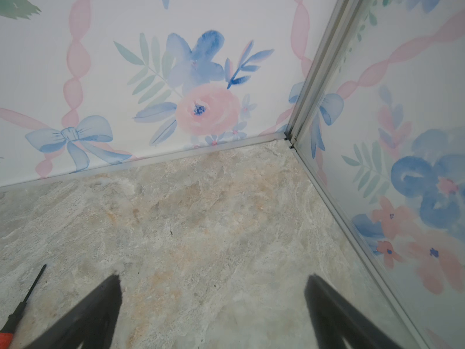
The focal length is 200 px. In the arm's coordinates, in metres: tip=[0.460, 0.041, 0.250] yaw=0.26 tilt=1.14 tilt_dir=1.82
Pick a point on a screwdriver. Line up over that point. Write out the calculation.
Screwdriver: pixel (11, 325)
Where the gripper would land: (208, 322)
Error right in the picture ≈ -0.267 m
Error up in the picture ≈ -0.003 m
Picture right, in the arm's axes = (cos(yaw), sin(yaw)) = (cos(0.26), sin(0.26)) = (0.966, 0.257)
Picture up, in the arm's axes = (-sin(yaw), cos(yaw)) = (-0.257, 0.966)
Move = error right × picture right + error up × picture up = -0.267 × (0.966, 0.257) + (-0.003) × (-0.257, 0.966) = (-0.257, -0.072) m
Goal = tip + move = (0.460, 0.041) + (-0.257, -0.072) = (0.203, -0.031) m
Distance to move = √((-0.257)² + (-0.072)²) = 0.267 m
Lined up already (within 0.02 m)? 0.267 ≥ 0.02, so no
